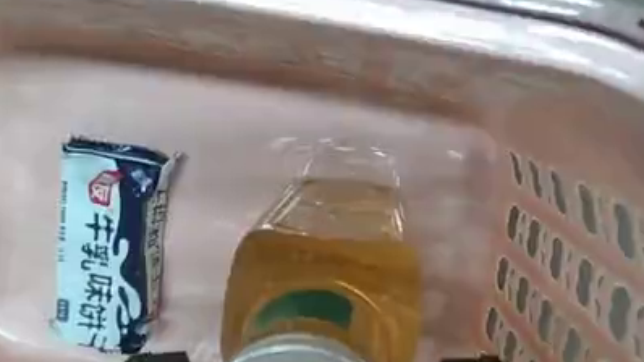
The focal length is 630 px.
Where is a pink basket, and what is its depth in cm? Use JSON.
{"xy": [484, 8], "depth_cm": 10.3}
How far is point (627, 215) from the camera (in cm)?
15.6
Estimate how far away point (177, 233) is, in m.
0.280
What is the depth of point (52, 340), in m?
0.290
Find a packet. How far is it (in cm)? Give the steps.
Pixel: (112, 243)
Edge pixels: (93, 348), (121, 144)
Size in pixels = √((121 − 93)² + (348 − 144)²) = 206 px
Actual size ≈ 8.8 cm
Distance from the camera = focal length × actual size / size in pixels = 630 × 8.8 / 206 = 26.9 cm
